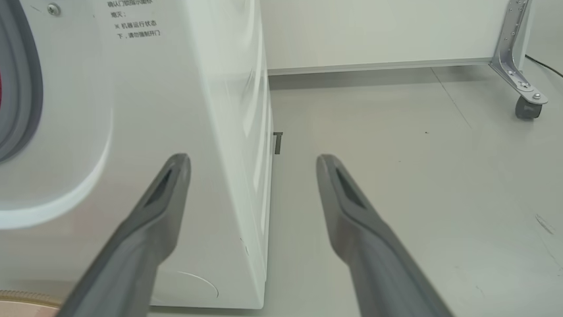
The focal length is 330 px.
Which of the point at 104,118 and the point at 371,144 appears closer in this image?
the point at 104,118

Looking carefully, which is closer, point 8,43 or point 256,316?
point 8,43

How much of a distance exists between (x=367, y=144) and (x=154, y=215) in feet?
2.235

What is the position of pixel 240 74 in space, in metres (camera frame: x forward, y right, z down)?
(0.332, -0.043, -0.087)

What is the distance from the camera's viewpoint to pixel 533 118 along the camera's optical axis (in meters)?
0.755

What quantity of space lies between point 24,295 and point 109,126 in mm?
272

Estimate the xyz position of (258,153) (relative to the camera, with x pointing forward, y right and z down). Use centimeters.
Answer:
(45.7, -3.3, -0.7)

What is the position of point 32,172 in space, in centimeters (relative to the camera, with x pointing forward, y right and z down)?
(28.9, -24.3, 1.5)

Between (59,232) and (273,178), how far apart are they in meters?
0.399

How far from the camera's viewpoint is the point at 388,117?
792 millimetres

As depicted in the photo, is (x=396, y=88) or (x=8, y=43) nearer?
(x=8, y=43)

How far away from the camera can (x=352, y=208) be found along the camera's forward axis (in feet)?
0.280

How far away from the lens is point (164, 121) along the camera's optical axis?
0.225m

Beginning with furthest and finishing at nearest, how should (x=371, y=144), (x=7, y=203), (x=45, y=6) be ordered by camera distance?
(x=371, y=144) → (x=7, y=203) → (x=45, y=6)

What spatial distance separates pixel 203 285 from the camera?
394 millimetres

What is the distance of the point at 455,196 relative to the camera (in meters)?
0.607

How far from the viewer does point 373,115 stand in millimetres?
799

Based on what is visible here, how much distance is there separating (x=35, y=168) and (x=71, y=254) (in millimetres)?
121

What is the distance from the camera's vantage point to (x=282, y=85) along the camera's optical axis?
36.66 inches

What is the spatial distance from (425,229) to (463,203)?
0.093 metres

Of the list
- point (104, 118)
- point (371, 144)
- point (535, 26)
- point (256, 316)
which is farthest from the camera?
point (535, 26)

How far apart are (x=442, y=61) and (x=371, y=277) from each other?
2.930ft

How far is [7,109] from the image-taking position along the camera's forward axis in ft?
0.761
